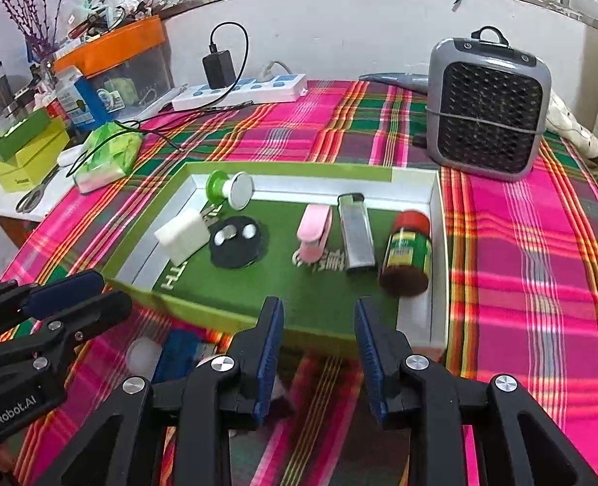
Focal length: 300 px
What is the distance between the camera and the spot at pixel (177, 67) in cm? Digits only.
63.1
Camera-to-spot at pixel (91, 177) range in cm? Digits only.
33.1
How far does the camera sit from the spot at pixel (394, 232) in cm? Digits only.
18.9
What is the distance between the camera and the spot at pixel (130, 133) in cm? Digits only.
39.7
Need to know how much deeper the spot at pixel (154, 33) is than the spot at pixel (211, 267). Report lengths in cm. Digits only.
27.8
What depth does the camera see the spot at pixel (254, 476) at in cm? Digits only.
12.6
